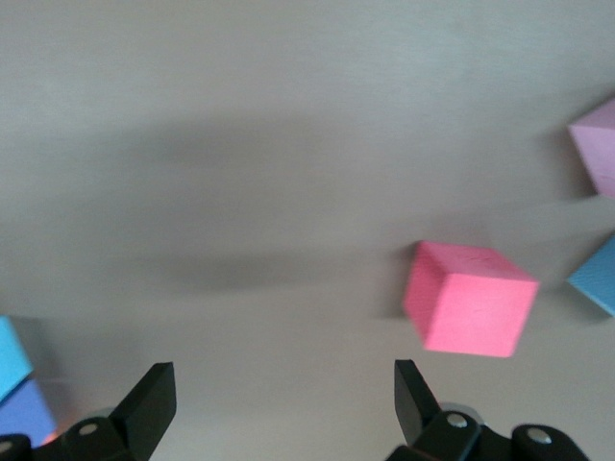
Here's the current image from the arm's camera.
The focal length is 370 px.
**If a person described the purple block near (24, 412) as being to the left of the pink block near (468, 300) here, did they make an error?**
No.

**Suppose the picture is spun 180°: on which side of the light blue block near (15, 367) does the pink block near (468, 300) land, right or left?**
Left.

**If an object at the centre and the purple block near (24, 412) were listed from right to left, would the purple block near (24, 412) be listed after or before the centre object?**
After.

